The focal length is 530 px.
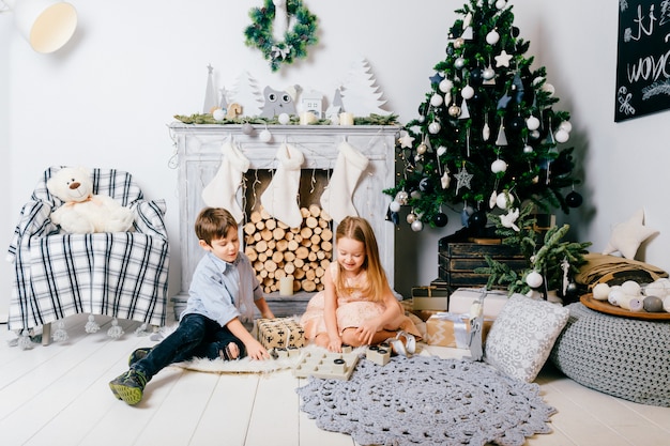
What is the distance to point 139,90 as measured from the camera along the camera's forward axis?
139 inches

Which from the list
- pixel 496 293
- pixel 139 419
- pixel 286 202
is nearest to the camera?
pixel 139 419

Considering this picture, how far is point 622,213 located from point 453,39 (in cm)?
139

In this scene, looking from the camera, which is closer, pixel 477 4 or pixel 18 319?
pixel 18 319

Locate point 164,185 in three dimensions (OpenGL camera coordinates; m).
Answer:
(-1.15, 0.25, -3.58)

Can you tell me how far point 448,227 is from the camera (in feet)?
12.3

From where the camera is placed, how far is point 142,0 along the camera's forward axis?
138 inches

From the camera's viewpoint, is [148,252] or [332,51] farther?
[332,51]

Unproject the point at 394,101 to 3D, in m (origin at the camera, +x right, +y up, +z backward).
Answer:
(0.41, 0.85, -3.68)

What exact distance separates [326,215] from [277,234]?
33 cm

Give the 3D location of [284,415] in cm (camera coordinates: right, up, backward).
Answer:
(-17, -66, -181)

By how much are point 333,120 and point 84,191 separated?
5.05 feet

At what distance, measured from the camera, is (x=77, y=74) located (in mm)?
3490

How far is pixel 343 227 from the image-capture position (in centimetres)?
253

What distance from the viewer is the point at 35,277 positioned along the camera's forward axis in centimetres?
259

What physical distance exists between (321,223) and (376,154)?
1.81 feet

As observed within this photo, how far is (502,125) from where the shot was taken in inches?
118

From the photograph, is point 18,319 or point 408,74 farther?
point 408,74

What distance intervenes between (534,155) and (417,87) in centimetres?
108

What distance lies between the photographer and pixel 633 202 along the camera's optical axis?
9.08ft

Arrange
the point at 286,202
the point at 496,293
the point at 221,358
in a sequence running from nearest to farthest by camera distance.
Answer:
1. the point at 221,358
2. the point at 496,293
3. the point at 286,202

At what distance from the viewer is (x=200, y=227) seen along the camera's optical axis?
249 centimetres

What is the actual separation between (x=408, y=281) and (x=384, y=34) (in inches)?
67.9
